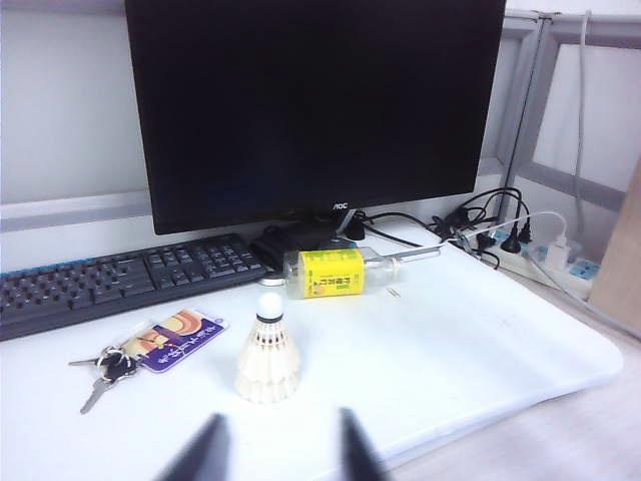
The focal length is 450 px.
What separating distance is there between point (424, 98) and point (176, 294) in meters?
0.457

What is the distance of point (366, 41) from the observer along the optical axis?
615 millimetres

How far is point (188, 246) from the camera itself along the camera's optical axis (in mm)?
698

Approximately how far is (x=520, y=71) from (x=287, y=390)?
0.792 meters

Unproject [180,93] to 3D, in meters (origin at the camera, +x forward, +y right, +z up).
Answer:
(0.545, -0.177, 0.176)

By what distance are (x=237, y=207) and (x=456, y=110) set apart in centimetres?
37.8

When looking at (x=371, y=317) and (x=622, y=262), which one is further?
(x=622, y=262)

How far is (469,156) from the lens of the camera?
2.552 feet

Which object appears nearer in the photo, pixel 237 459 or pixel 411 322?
pixel 237 459

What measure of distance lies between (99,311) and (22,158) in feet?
0.752

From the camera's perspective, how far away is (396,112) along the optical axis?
2.229 ft

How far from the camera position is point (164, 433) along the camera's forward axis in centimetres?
41.6

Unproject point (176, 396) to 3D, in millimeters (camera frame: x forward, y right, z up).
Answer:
(458, -153, -155)

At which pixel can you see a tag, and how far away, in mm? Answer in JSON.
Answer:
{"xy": [178, 339], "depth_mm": 528}

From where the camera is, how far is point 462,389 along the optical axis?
1.603 feet

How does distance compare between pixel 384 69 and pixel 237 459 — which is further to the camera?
pixel 384 69

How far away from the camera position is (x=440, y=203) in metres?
0.947

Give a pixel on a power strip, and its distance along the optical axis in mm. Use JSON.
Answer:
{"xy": [541, 252], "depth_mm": 828}

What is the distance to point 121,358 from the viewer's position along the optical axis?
47.4 centimetres

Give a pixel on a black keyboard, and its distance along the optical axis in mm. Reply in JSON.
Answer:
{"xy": [121, 282], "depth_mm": 595}
